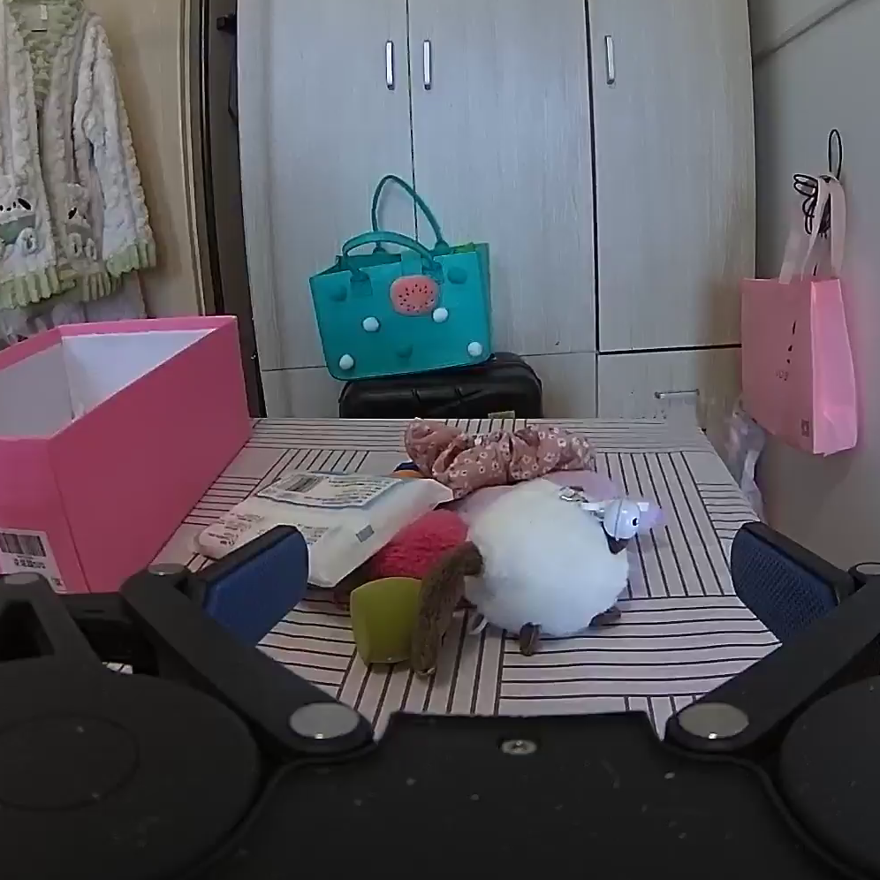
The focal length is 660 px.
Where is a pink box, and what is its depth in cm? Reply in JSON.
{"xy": [63, 458], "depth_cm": 27.6}
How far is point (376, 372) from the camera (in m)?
1.149
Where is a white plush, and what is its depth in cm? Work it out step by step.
Pixel: (553, 573)
Endpoints: (482, 615), (593, 517)
Span in the image = √((593 - 482)² + (615 - 517)²) = 148 px
Real span ≈ 6.9 cm
Depth = focal length × real span / span in the image = 660 × 6.9 / 148 = 30.8 cm
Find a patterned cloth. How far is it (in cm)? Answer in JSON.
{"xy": [686, 633], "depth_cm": 30.2}
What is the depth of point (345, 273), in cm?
107.8
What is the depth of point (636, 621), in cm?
31.6
